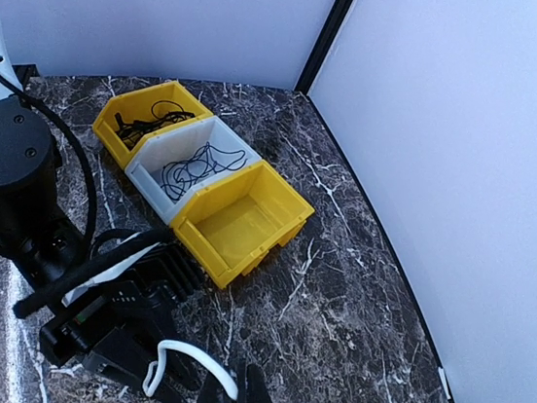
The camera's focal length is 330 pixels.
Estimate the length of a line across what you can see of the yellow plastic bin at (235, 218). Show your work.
True size ≈ 12.1 cm
Opposite edges: (214, 184), (268, 250)
Size in the image = √((268 − 214)² + (250 − 184)²) = 85 px
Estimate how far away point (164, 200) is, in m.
0.472
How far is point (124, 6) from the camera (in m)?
0.612
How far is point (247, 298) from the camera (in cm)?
46.6
